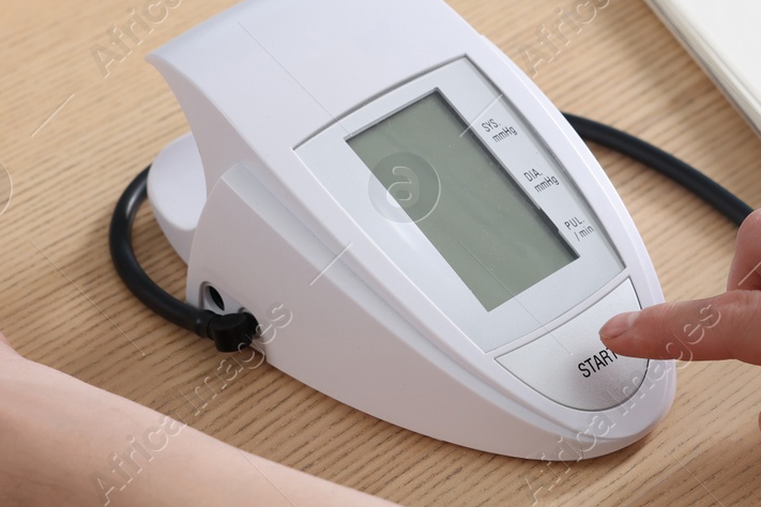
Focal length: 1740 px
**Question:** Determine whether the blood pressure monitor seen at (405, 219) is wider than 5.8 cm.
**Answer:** yes

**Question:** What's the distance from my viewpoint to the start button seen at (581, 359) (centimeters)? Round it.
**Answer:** 47 cm

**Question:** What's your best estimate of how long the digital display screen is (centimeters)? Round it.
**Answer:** 6 cm

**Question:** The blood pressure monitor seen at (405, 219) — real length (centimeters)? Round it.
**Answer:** 16 cm

